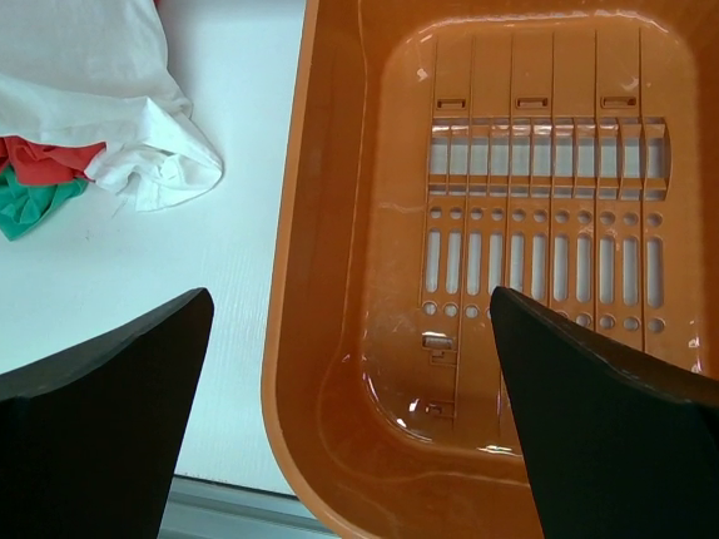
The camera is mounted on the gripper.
Rotate the picture 90 degrees clockwise: which edge, top or bottom, is the orange basket at pixel 522,115 now closer to? bottom
Would the orange basket at pixel 522,115 appear on the left or right if this photo were shown unmirrored? right
